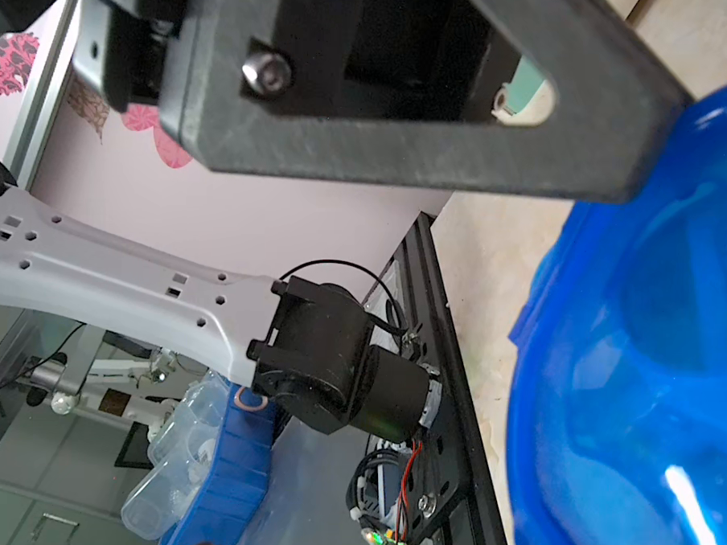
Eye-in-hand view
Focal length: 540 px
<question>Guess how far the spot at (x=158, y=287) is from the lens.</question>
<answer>15 inches</answer>
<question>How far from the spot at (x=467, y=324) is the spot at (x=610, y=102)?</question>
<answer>16 inches</answer>
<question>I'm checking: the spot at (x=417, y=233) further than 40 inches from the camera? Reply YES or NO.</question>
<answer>NO</answer>
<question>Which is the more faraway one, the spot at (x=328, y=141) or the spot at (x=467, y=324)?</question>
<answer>The spot at (x=467, y=324)</answer>
